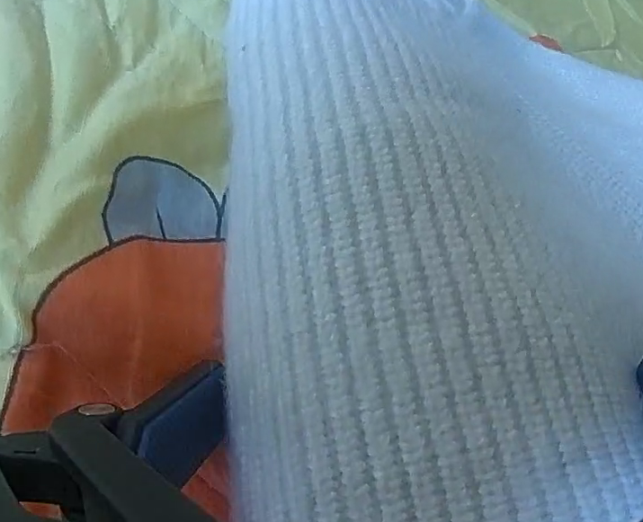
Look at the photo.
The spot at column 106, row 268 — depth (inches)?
6.0 inches
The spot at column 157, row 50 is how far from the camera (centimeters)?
19.6 centimeters
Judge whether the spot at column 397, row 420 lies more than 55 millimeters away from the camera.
yes
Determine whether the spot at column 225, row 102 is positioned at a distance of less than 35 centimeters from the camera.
yes
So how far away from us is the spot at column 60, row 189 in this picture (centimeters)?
15.8 centimeters
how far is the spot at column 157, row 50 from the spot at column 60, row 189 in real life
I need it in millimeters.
62 millimeters
